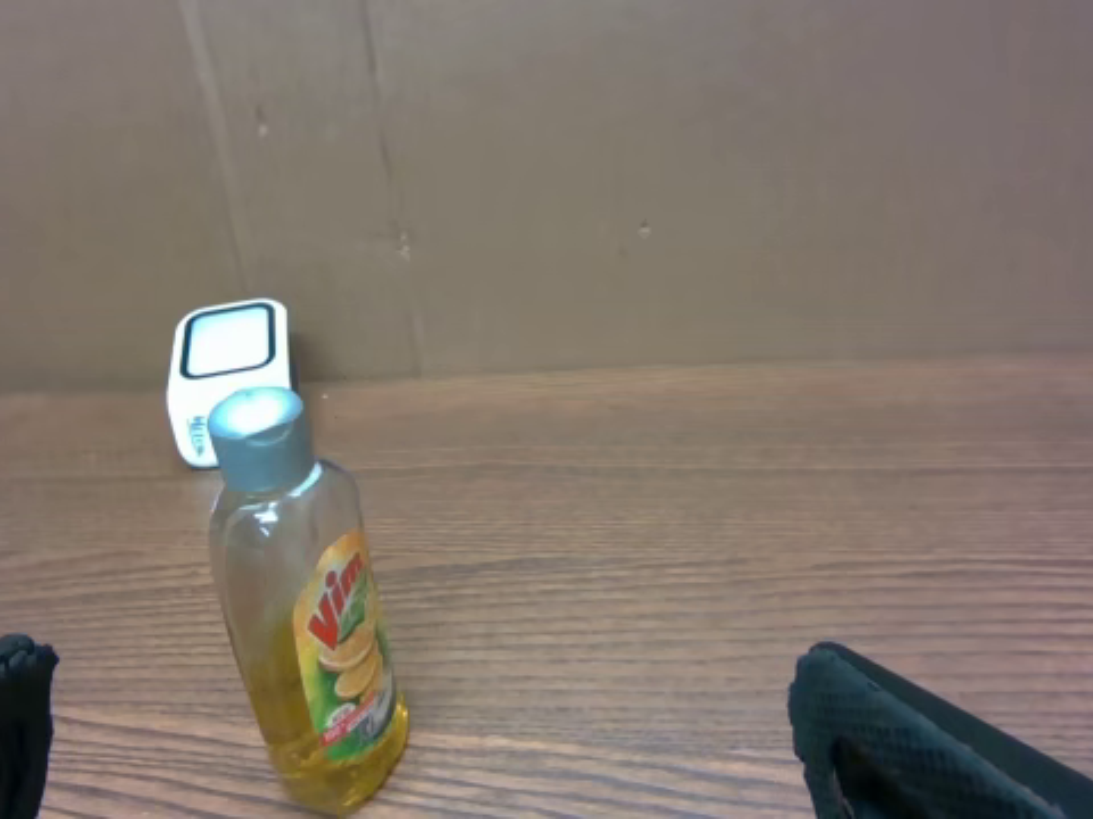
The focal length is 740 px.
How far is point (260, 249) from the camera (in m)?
0.641
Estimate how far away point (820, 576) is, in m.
0.362
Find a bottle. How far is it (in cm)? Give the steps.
Pixel: (288, 533)
Opposite edges: (224, 616), (375, 582)
Apparent span = √((375 − 224)² + (616 − 582)²) = 155 px
Actual span ≈ 5.3 cm
Distance = focal length × actual span / apparent span = 740 × 5.3 / 155 = 25.3 cm
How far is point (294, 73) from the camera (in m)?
0.567
